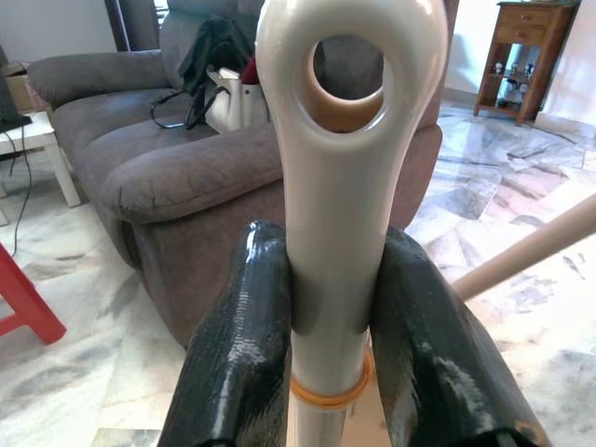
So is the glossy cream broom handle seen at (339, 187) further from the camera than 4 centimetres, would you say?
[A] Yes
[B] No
A
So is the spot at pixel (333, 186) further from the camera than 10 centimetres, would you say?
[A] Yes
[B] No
B
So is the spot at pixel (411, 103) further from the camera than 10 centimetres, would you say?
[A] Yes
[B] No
B
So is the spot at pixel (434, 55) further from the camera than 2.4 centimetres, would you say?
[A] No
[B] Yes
B
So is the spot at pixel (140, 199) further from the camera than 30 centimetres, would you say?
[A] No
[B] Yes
B
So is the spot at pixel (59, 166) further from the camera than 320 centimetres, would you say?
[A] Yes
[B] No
B
